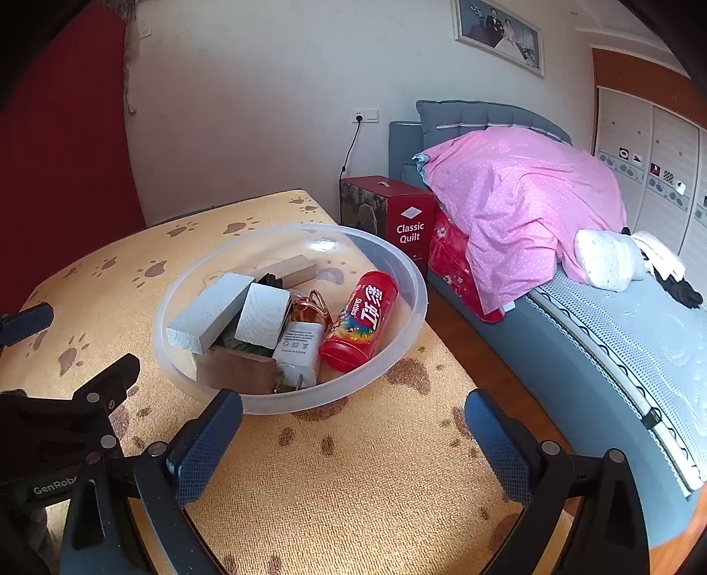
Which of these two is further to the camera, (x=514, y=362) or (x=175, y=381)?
(x=514, y=362)

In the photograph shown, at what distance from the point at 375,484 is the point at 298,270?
198 mm

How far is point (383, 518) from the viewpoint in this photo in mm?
111

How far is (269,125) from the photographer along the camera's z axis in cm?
119.2

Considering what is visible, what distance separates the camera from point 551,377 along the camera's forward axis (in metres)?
0.79

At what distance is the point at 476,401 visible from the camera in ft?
0.32

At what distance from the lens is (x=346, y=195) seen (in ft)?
4.67

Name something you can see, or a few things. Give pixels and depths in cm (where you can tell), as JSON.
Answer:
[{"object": "red candy tube", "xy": [360, 320], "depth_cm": 18.3}, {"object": "wooden block", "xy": [289, 267], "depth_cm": 26.1}, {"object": "clear bowl", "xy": [406, 283]}, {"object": "white charger", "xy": [297, 349], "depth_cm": 16.9}]

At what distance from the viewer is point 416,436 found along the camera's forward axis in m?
0.15

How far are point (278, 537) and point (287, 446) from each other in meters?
0.06

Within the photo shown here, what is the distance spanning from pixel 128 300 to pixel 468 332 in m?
1.24

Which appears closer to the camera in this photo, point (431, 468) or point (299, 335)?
point (431, 468)

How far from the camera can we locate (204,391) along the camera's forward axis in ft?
0.43

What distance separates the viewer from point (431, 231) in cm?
130.8

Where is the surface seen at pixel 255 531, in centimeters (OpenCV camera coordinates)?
(-5.3, 11.5, 10.1)

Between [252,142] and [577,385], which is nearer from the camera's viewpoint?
[577,385]

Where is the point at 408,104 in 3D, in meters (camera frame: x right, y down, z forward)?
(0.338, -1.309, 1.332)

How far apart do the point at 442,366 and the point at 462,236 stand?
113.8cm
